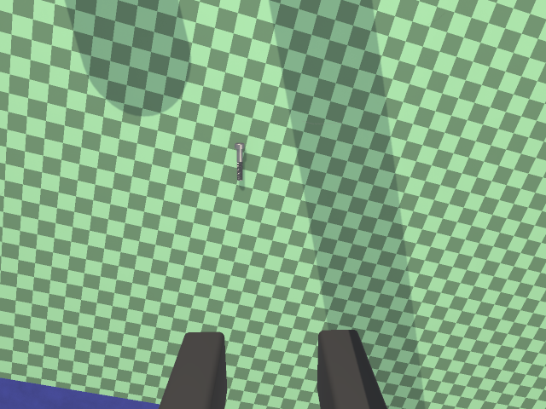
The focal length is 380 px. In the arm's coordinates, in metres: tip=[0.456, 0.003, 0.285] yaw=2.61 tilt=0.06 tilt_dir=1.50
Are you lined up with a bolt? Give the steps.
Bolt: at (240, 159)
Going straight down, the gripper lands at: (261, 161)
Offset right in the picture ≈ -0.018 m
Offset up in the picture ≈ 0.002 m
Picture right, in the arm's axes = (cos(yaw), sin(yaw)) = (cos(2.61), sin(2.61)) = (-0.862, 0.507)
Picture up, in the arm's axes = (-sin(yaw), cos(yaw)) = (-0.507, -0.862)
Move = offset right · picture right + offset up · picture up = -0.018 · (-0.862, 0.507) + 0.002 · (-0.507, -0.862) = (0.015, -0.011) m
Goal = tip + move = (0.456, 0.003) + (0.015, -0.011) = (0.471, -0.008) m
Length of the move = √(0.015² + (-0.011)²) = 0.019 m
Lined up (within 0.02 m)? 0.019 < 0.02, so yes
